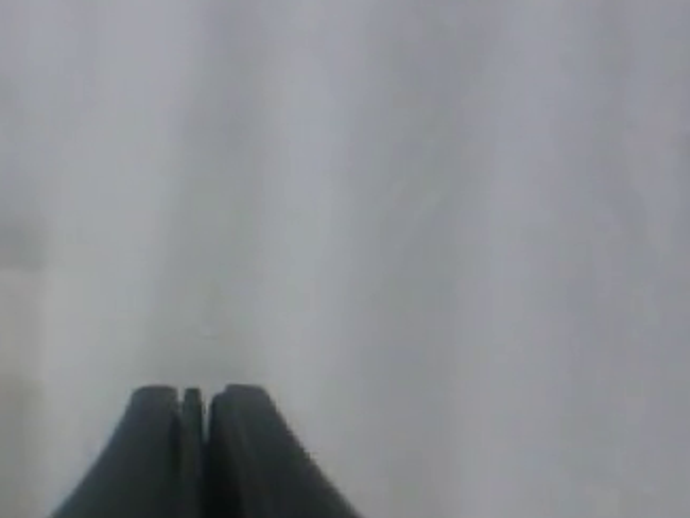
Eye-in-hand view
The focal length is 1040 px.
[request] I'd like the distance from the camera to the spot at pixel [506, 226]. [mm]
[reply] 751
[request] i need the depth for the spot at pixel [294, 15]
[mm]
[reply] 696
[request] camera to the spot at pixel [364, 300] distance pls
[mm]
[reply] 729
